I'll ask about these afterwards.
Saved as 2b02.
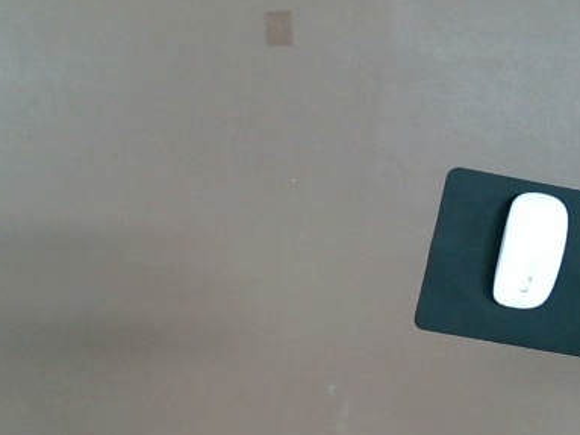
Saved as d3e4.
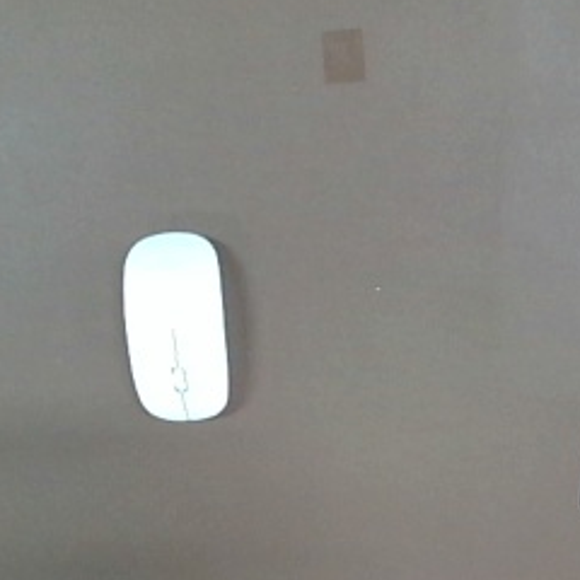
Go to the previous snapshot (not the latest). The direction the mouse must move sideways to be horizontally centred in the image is left.
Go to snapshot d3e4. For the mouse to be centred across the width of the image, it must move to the right.
